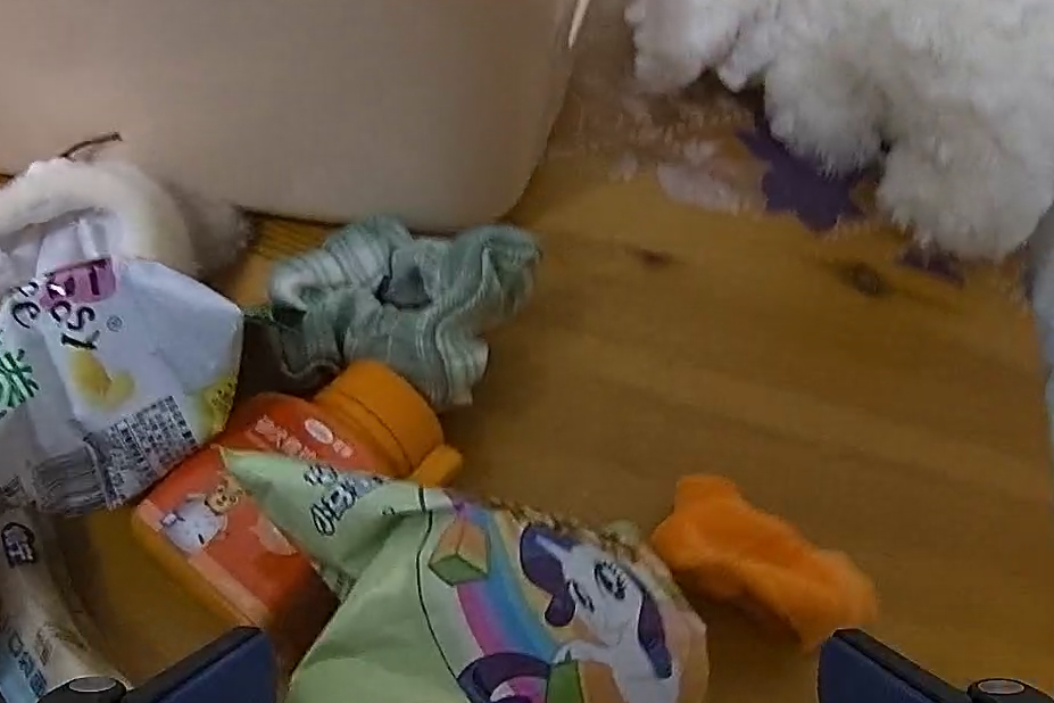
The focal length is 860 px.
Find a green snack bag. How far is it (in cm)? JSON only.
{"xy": [498, 701], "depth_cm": 13.9}
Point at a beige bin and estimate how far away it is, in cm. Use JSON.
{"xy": [322, 2], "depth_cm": 20.3}
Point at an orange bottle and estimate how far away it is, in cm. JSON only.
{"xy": [201, 526], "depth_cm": 19.2}
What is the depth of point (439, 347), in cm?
22.1
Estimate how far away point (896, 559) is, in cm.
25.1
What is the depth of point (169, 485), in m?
0.197
